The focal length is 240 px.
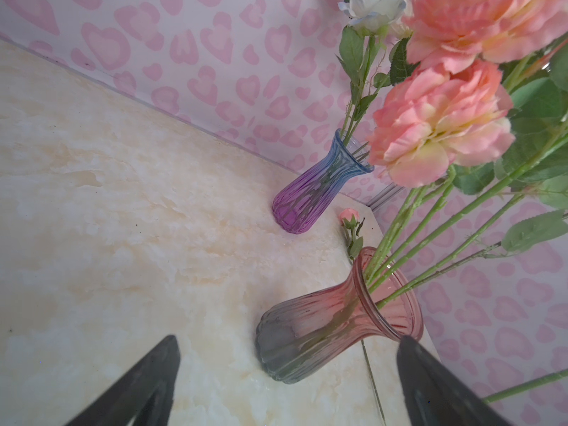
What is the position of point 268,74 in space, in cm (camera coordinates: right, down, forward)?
(-3.6, -29.2, 53.6)

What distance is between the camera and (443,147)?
129 mm

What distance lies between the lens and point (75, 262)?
284 mm

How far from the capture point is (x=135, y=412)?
0.070 m

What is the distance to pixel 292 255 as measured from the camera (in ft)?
1.696

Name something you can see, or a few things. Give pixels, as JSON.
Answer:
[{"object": "pink-and-grey glass vase", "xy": [308, 339]}]

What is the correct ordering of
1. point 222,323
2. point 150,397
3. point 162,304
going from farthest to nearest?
point 222,323 > point 162,304 > point 150,397

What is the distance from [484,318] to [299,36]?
80.8 centimetres

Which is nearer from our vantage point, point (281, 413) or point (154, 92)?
point (281, 413)

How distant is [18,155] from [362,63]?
48.1 cm

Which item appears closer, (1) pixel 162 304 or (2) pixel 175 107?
(1) pixel 162 304

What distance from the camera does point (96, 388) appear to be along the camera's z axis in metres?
0.239

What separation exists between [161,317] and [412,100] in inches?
13.39

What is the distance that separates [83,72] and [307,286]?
1.917ft

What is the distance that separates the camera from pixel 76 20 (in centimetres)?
41.0

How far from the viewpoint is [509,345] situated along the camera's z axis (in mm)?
593

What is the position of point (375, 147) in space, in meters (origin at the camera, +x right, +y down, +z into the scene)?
(0.059, -0.040, 0.153)

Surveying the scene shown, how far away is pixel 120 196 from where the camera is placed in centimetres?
36.1
